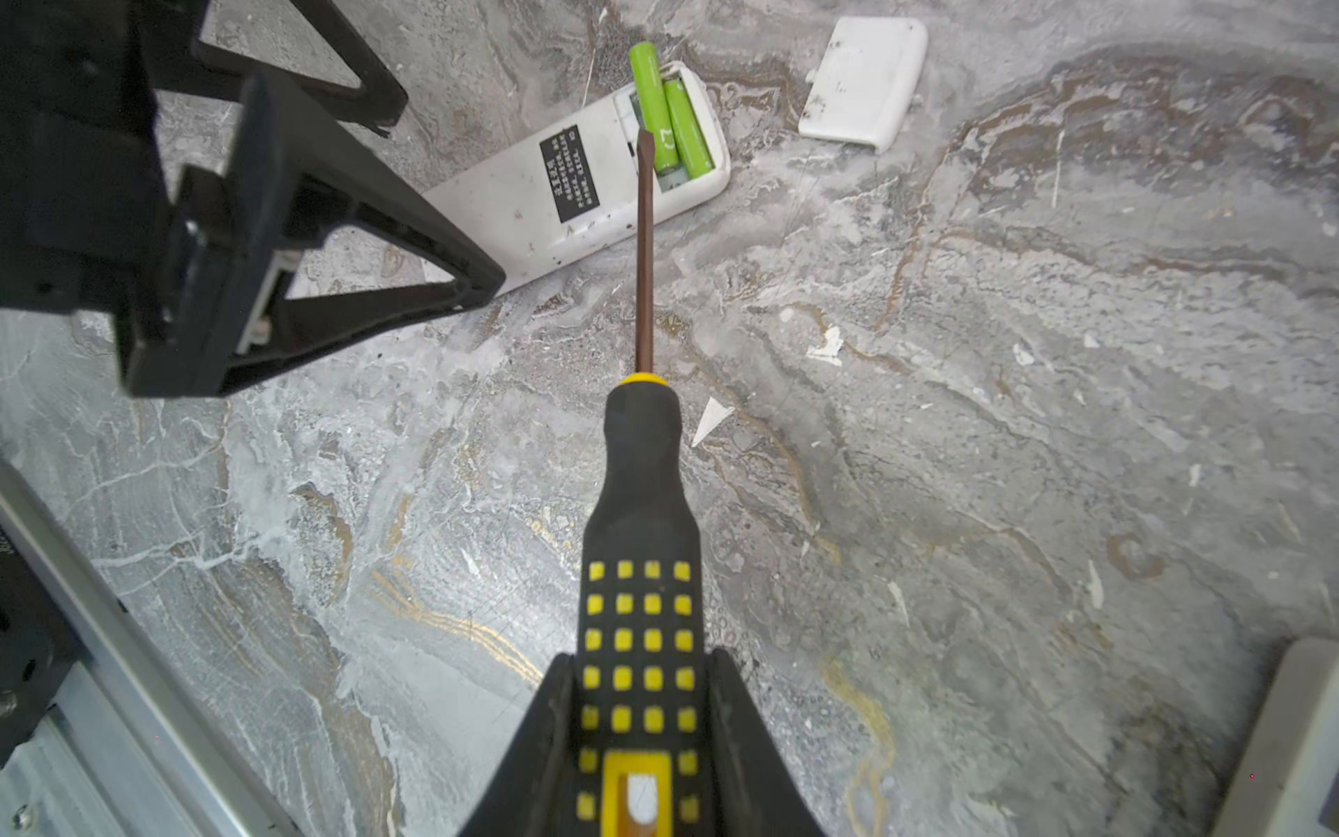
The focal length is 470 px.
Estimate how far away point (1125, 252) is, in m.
0.152
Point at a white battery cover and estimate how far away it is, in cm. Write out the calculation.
Pixel: (862, 81)
Endpoints: (819, 65), (913, 94)
Span in pixels = sqrt((913 - 819)^2 + (94 - 65)^2) = 98 px
Physical span ≈ 3.7 cm
Distance = focal length * physical span / span in pixels = 470 * 3.7 / 98 = 17.7 cm
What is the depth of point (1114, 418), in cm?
14.6
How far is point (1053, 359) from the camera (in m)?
0.153
